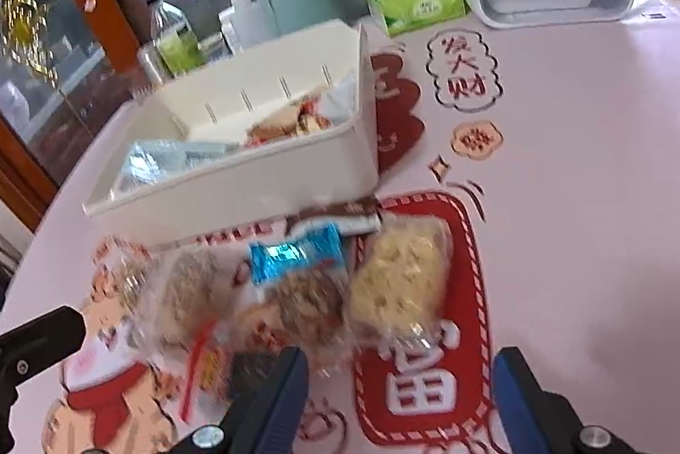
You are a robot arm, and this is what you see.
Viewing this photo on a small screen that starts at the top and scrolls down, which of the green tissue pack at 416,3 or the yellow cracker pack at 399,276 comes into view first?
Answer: the green tissue pack
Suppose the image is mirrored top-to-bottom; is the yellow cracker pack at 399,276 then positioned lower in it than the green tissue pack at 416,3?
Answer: no
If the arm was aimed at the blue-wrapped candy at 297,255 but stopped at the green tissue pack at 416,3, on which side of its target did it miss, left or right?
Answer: right
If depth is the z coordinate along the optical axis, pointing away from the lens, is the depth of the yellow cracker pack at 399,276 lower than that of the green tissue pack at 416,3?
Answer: yes
